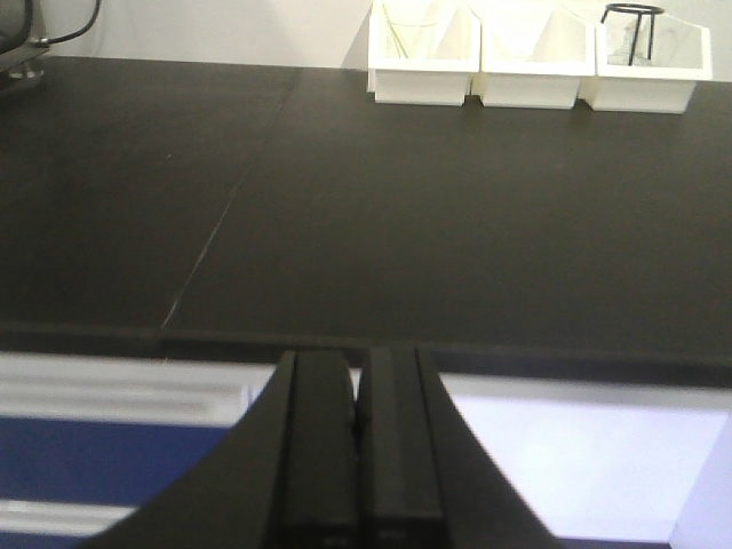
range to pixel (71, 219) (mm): 496
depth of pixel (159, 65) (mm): 947
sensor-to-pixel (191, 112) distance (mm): 754
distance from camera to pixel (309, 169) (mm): 599
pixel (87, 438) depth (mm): 442
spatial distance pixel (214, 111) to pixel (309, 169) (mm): 237
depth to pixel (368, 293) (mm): 414
